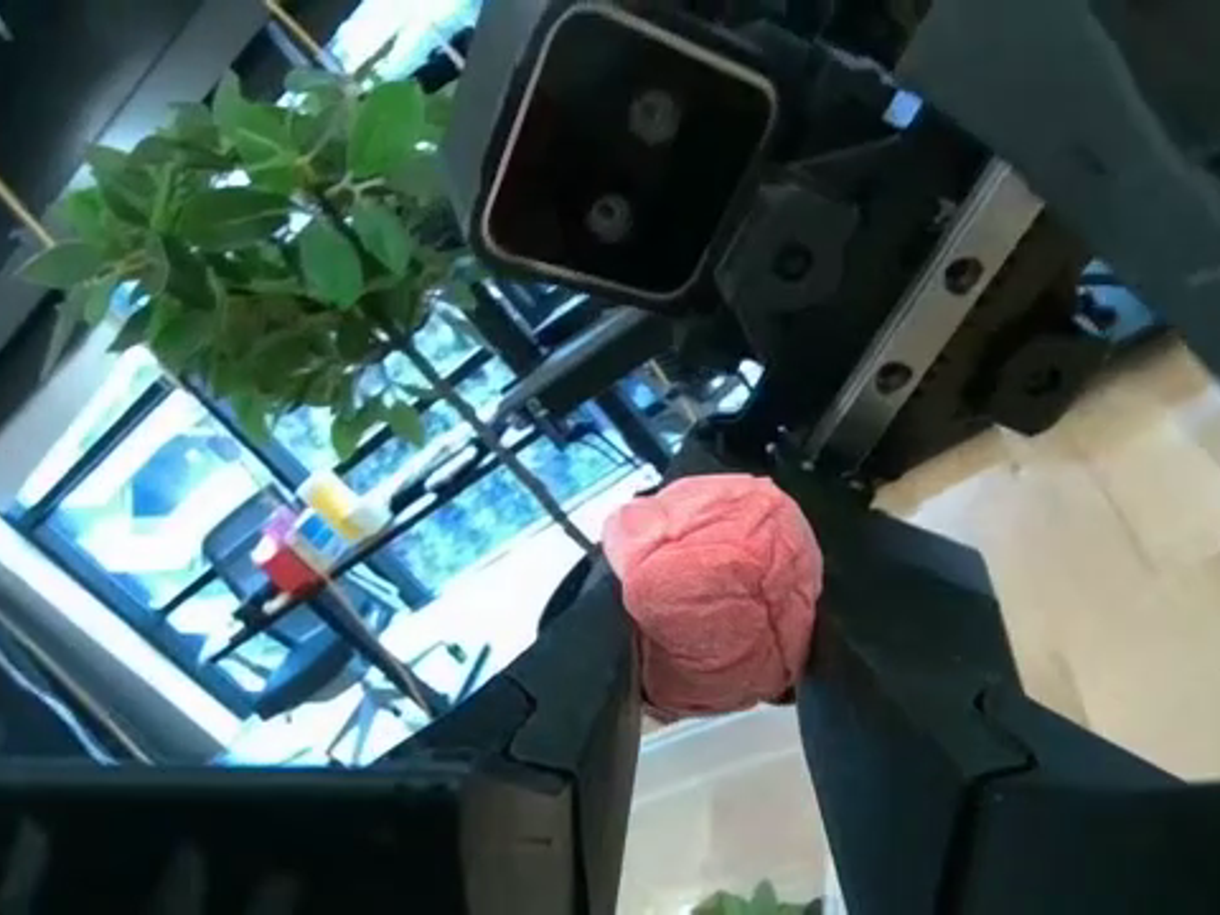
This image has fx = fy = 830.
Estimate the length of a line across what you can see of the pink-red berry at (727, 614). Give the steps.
True span ≈ 3.1 cm
Edge pixels: (693, 477), (750, 707)
Span in pixels = √((750 − 693)² + (707 − 477)²) = 237 px
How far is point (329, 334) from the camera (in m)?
0.41
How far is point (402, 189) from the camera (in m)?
0.37
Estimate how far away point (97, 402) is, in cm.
360.9
